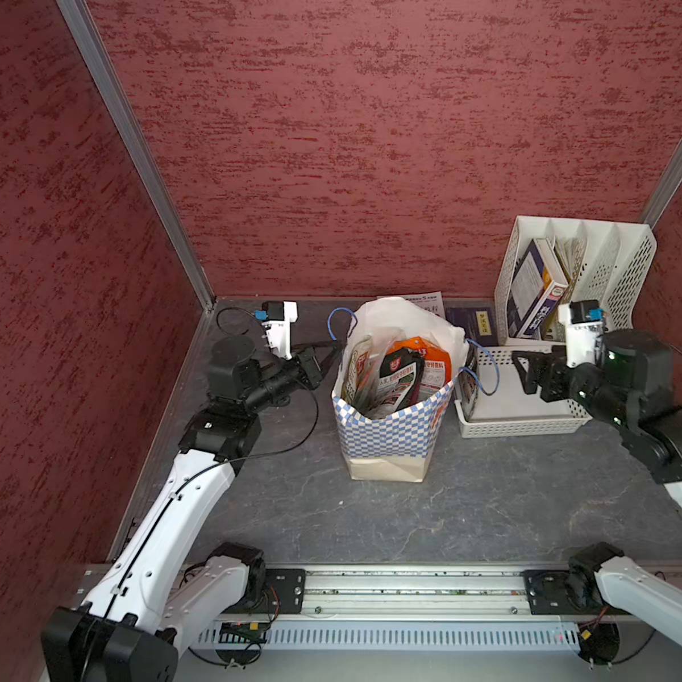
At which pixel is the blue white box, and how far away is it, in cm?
(539, 282), 98.6 cm
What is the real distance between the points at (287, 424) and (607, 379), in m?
0.713
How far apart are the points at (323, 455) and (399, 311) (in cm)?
36.7
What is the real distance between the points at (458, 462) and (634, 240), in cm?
72.5
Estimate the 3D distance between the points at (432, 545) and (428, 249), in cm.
72.7
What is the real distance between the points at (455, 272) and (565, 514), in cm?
67.8
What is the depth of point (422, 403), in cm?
70.4
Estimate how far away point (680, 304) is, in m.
0.946
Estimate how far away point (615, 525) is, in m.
0.838
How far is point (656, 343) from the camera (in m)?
0.460
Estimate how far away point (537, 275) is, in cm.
99.3
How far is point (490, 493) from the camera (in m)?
0.877
